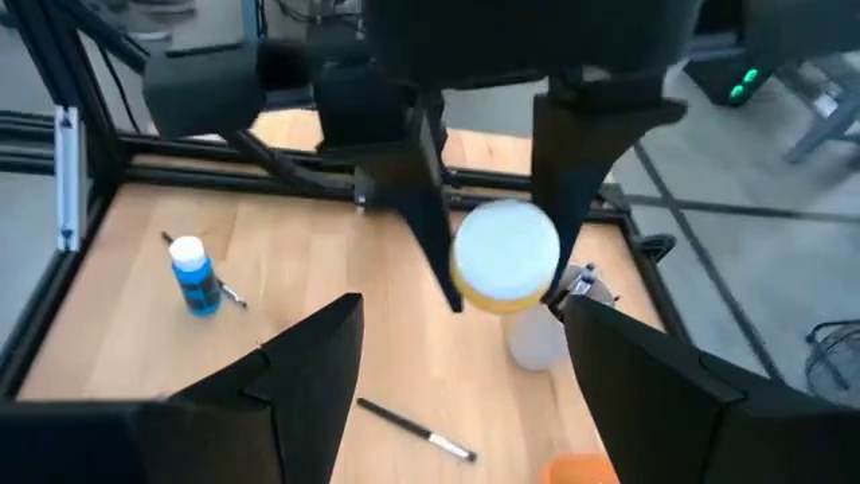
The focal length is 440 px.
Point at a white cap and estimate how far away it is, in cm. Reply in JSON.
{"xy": [186, 250], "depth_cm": 39.7}
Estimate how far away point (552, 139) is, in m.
0.137
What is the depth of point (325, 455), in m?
0.080
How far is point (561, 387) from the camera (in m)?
0.506
